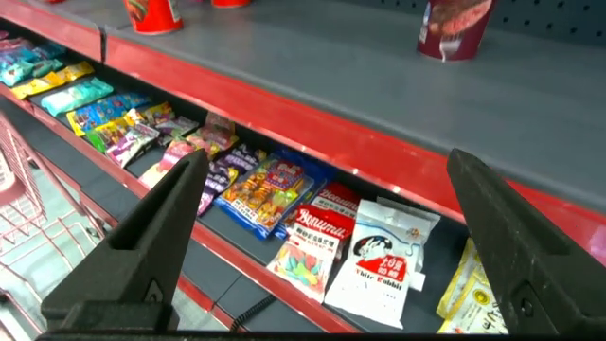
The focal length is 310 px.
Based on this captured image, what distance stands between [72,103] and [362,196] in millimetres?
1003

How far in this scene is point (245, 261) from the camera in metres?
0.640

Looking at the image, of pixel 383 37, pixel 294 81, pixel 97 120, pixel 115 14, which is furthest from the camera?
pixel 97 120

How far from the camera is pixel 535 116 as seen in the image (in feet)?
0.878

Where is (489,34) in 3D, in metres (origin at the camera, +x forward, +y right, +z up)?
(0.411, 0.245, 0.184)

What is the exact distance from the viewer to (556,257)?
0.248 feet

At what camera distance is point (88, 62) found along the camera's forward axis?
128.9 cm

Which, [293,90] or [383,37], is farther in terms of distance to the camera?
[383,37]

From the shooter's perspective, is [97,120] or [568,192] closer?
[568,192]

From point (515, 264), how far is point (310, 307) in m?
0.545

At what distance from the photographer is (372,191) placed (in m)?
0.741

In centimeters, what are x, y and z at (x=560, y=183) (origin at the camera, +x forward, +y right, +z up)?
(20.5, 16.8, -0.6)

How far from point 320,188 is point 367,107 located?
0.482 meters

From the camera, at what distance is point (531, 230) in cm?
8.7

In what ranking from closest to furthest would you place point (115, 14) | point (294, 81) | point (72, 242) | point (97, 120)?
point (294, 81), point (115, 14), point (97, 120), point (72, 242)

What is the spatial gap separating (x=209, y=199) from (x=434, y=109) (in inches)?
22.87

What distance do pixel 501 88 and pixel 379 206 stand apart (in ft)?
1.203

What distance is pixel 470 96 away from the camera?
29.4 cm

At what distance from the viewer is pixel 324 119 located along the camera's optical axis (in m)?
0.280

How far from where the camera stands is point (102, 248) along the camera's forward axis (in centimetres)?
7.8

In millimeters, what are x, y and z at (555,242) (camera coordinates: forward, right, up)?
(81, 65, -18)

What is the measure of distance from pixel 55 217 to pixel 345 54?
157.7 centimetres

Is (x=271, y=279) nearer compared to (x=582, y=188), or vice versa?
(x=582, y=188)
